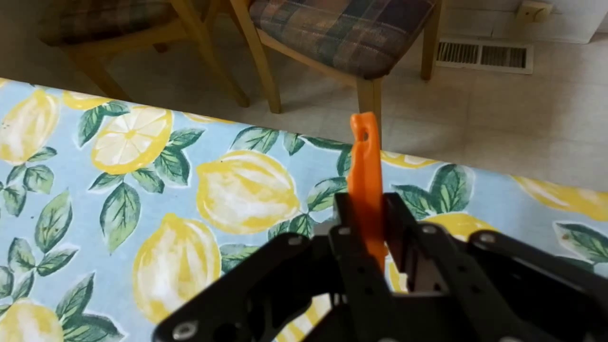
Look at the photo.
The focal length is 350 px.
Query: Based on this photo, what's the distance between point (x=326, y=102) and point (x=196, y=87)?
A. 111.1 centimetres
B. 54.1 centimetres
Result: B. 54.1 centimetres
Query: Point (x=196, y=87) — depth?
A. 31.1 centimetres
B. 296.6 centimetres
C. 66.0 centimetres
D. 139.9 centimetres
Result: D. 139.9 centimetres
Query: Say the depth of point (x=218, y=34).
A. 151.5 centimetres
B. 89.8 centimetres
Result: A. 151.5 centimetres
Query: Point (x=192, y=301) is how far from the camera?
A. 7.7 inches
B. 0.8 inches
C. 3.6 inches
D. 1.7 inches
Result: C. 3.6 inches
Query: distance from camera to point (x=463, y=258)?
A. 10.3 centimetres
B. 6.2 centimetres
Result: A. 10.3 centimetres
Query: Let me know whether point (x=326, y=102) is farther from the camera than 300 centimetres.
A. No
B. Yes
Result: A. No
